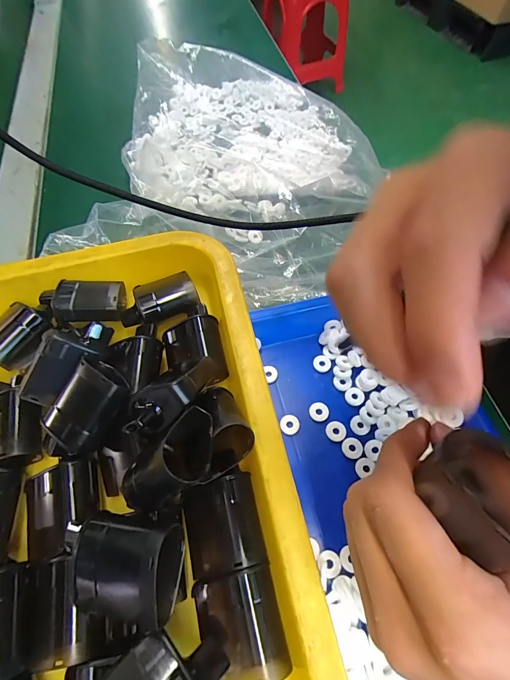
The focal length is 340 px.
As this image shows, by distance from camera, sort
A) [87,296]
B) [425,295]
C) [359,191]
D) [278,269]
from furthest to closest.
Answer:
[359,191]
[278,269]
[87,296]
[425,295]

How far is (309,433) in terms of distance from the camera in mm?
237

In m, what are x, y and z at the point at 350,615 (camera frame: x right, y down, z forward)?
(0.052, 0.149, 0.185)

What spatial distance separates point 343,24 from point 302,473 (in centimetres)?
240.6

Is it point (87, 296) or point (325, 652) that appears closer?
point (325, 652)

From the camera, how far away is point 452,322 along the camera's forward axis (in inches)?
3.32

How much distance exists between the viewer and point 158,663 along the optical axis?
5.19 inches

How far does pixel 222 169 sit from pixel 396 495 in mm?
368

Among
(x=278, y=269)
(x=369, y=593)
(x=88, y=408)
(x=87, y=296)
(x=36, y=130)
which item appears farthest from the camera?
(x=36, y=130)

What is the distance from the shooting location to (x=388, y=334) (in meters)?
0.10

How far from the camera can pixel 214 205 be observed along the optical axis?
1.151ft

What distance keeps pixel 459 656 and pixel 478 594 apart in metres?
0.02

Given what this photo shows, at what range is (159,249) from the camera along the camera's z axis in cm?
25.0

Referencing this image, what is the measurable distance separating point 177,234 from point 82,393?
0.437 feet

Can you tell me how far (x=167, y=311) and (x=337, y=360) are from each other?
132 millimetres

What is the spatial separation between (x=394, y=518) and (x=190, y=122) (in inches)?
19.05

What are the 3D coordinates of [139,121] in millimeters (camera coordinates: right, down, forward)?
(-130, -247, 386)

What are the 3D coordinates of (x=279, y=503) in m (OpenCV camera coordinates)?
(0.012, 0.077, 0.161)

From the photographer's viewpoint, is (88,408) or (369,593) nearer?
(369,593)

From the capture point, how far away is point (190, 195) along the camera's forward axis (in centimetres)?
35.2

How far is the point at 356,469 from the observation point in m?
0.22

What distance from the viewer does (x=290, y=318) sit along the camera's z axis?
266mm

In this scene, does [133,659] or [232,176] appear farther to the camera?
[232,176]
